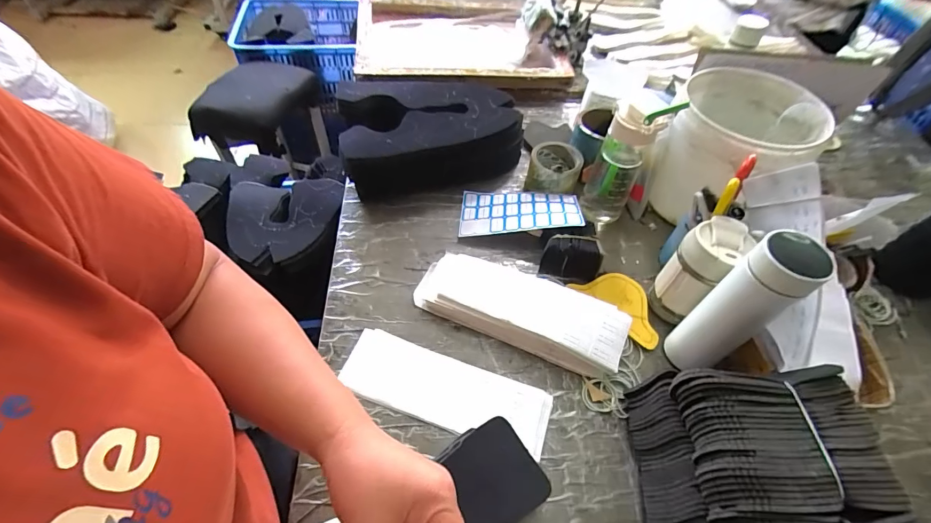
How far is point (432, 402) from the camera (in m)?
0.516
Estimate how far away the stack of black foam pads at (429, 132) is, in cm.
77.0
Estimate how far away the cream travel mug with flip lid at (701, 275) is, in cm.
55.0
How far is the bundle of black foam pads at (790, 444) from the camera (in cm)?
36.3
